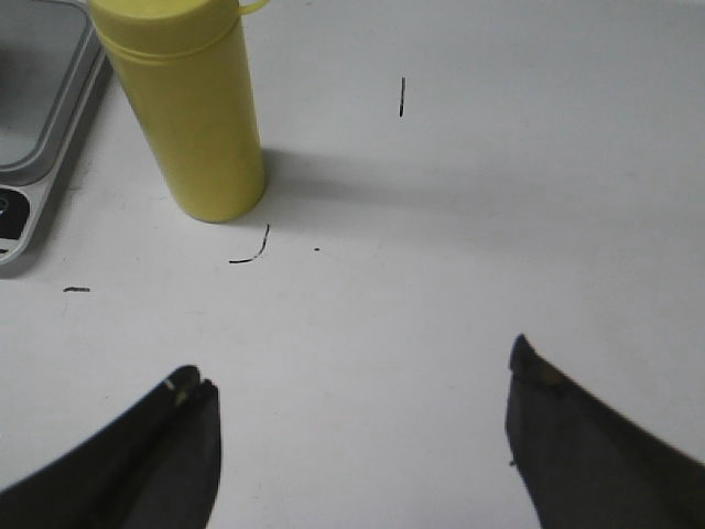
Is the bottle seen at (177, 55) to the gripper's left or to its right?
Left.

how far left right up down to get on the scale seen at (52, 55)
Left by 8.0 in / up by 2.6 in.

How much approach distance remains between the fingertips and the scale seen at (52, 55)?
About 11.3 in.

in gripper-cam coordinates, is the bottle seen at (177, 55) an up move or a down move?
Up.

how far do the fingers have to go forward to get to the bottle seen at (177, 55)
About 5.8 in.

